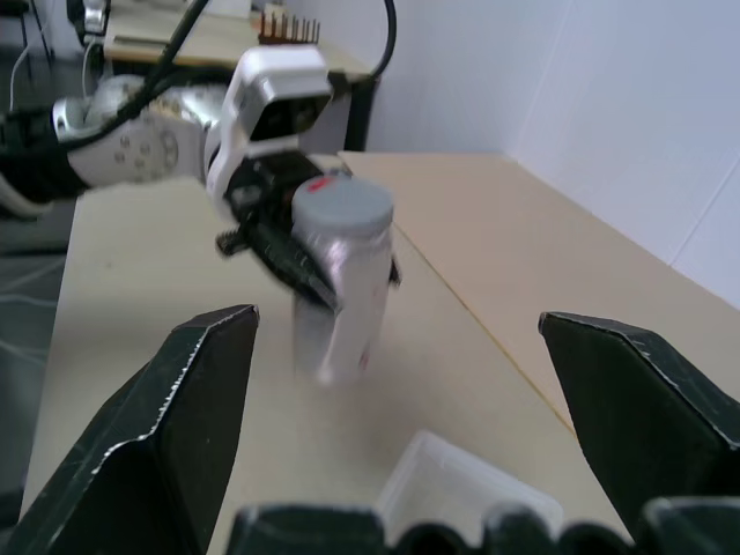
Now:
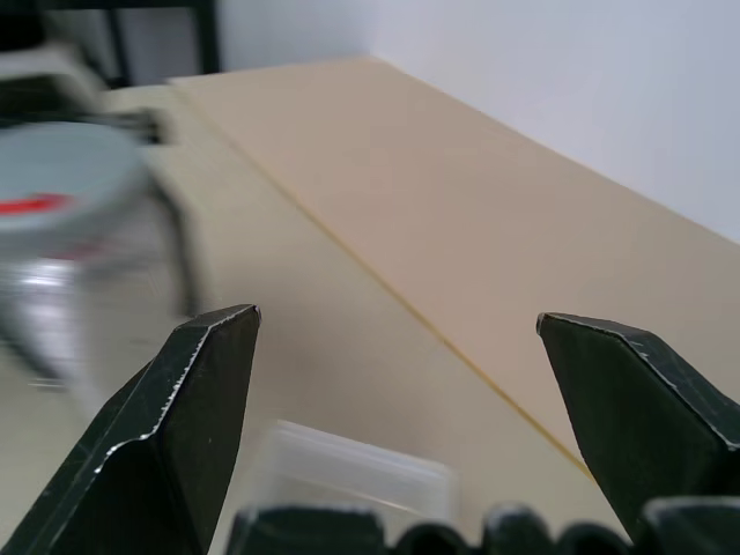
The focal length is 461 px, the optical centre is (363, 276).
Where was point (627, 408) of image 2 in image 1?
on the gripper
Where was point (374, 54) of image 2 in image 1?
[508, 154]
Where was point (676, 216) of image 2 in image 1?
out of view
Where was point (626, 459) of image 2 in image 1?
on the gripper
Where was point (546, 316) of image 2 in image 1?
on the gripper
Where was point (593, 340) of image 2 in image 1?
on the gripper
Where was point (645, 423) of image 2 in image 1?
on the gripper
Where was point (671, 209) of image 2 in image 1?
out of view
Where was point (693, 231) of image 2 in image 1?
out of view
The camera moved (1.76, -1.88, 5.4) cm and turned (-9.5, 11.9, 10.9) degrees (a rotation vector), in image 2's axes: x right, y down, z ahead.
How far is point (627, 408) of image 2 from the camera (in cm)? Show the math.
In image 1: it moves with the camera, so can't triangulate
Depth by eye ≈ 7.2 cm
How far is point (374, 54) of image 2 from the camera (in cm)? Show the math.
In image 1: (508, 154)
Lens distortion: small
With the camera's turn undone = (508, 154) rotated by (9.5, -11.9, -10.9) degrees = (381, 57)
Shift in x = 381 - 374 = 7 px, too small to triangulate
Depth by eye ≈ 86.1 cm
